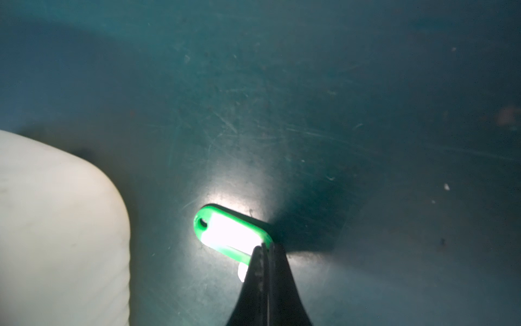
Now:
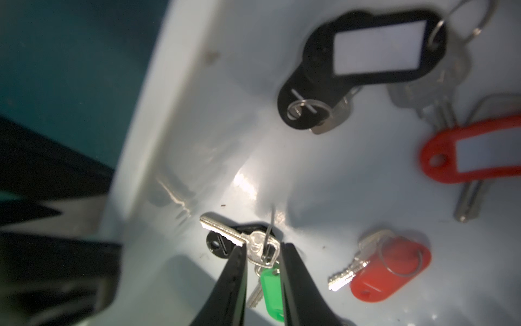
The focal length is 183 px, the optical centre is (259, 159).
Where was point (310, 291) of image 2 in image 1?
on the gripper
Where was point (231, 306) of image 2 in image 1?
on the gripper
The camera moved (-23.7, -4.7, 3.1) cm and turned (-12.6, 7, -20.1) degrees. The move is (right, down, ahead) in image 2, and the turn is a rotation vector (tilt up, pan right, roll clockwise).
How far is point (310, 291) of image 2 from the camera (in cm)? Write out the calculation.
Same point in image 1: it moves with the camera, so can't triangulate
Depth by eye ≈ 6.7 cm
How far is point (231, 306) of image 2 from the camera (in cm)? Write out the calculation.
Same point in image 1: it moves with the camera, so can't triangulate
Depth by eye ≈ 6.8 cm
